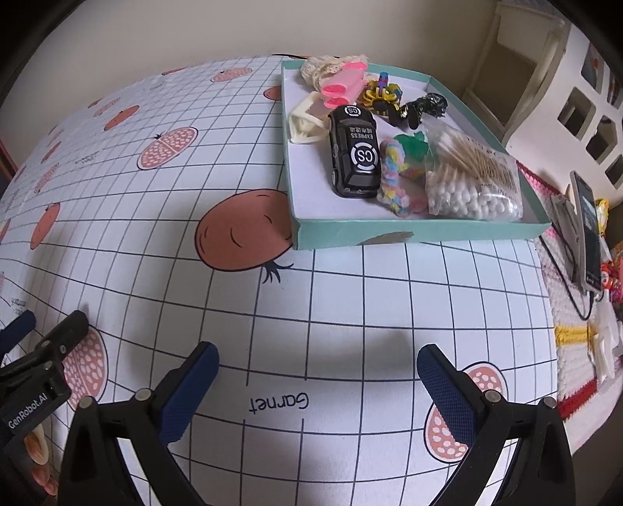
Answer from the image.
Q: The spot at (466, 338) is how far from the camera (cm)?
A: 12.2
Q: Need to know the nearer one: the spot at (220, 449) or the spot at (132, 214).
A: spot at (220, 449)
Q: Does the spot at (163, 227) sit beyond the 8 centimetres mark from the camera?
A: Yes.
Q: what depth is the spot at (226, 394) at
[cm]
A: 10.4
